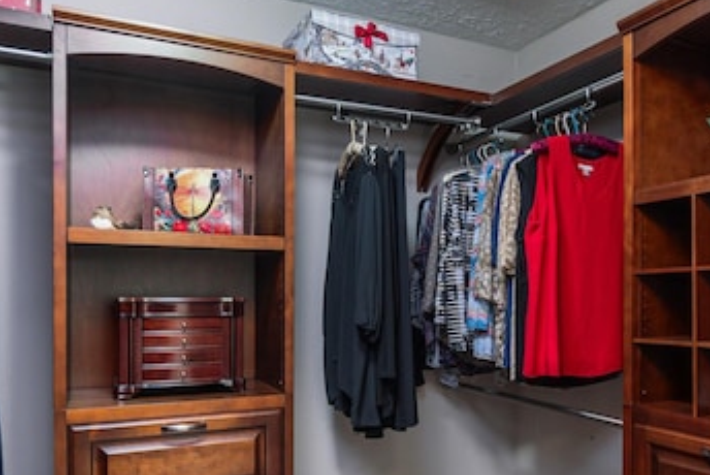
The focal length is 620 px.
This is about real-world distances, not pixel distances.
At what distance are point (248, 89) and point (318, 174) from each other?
0.40 meters

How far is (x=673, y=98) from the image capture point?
1614mm

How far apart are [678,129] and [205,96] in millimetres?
1477

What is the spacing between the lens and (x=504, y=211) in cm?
181

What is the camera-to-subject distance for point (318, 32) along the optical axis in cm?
213

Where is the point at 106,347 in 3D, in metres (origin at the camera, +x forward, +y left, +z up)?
(2.01, 0.76, -0.36)

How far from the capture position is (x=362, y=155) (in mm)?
2071

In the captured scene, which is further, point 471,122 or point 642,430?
point 471,122

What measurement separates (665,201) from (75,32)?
5.14 ft

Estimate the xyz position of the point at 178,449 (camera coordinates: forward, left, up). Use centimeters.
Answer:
(169, 47, -58)

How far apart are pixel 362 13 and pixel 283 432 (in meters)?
1.57

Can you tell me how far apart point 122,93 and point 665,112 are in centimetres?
163

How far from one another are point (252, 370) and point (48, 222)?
30.5 inches

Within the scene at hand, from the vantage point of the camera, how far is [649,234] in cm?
154

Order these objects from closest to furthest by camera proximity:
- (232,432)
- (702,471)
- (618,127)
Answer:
(702,471) < (232,432) < (618,127)

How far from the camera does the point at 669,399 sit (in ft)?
5.02

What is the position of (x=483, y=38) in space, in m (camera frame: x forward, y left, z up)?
(2.65, -0.55, 0.81)

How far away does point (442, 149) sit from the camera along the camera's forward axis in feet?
8.44

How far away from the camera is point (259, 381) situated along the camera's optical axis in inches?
81.3

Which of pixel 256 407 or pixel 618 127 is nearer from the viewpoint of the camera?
pixel 256 407

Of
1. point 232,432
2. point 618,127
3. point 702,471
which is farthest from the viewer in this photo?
point 618,127

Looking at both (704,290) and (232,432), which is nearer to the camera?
(704,290)

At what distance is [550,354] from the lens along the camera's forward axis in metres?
1.64
